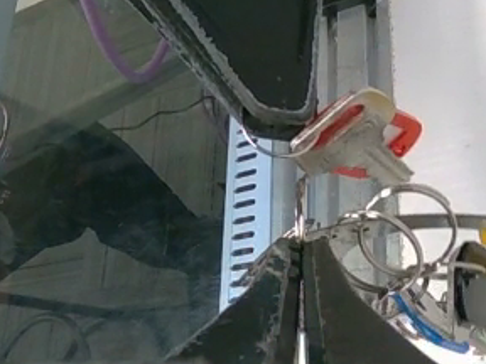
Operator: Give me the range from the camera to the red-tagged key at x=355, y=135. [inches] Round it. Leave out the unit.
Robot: 5
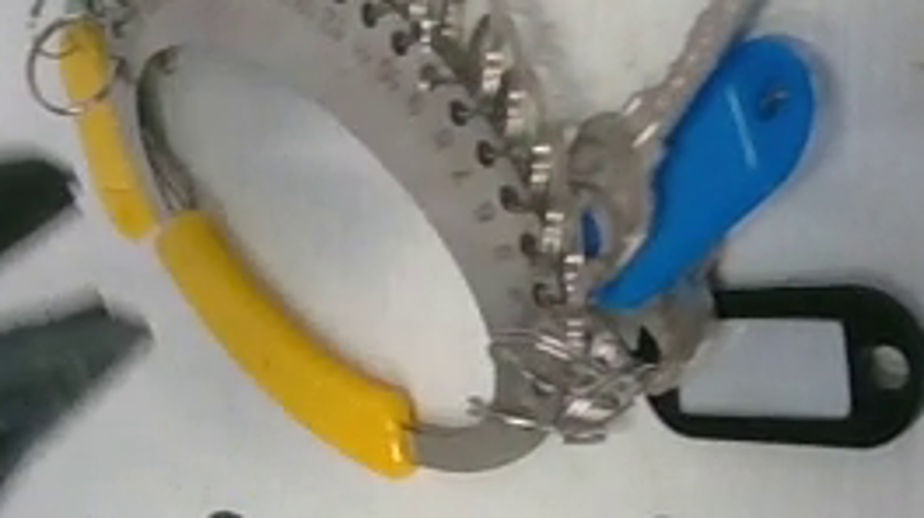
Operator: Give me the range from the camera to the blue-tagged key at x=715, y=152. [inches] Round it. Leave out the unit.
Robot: 7
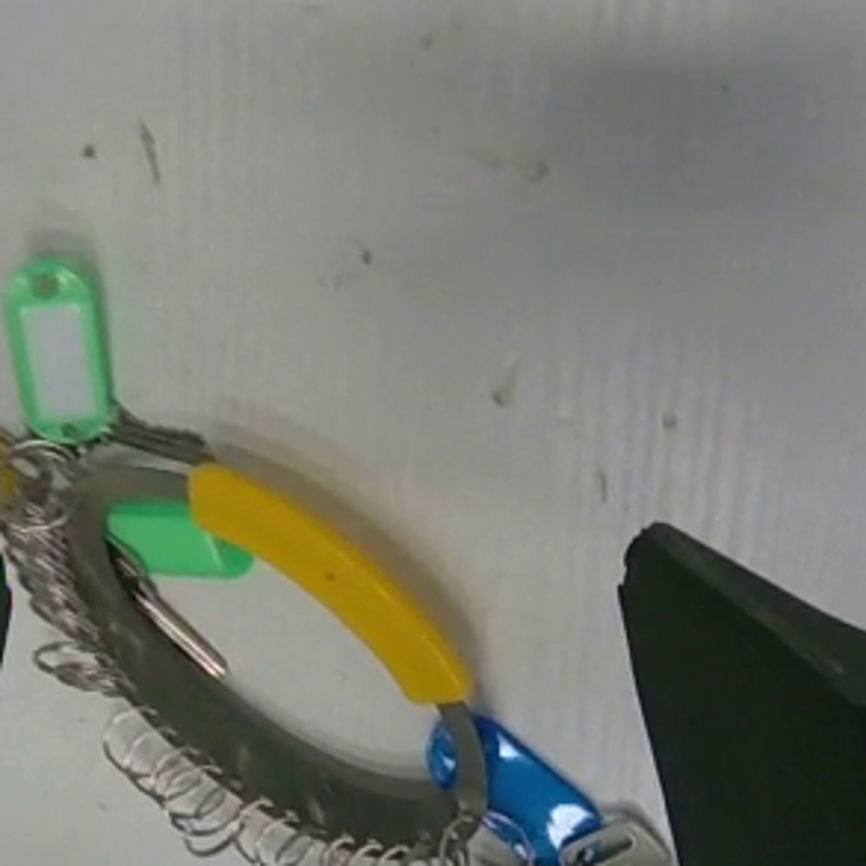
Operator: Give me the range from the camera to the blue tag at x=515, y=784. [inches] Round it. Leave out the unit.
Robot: 11
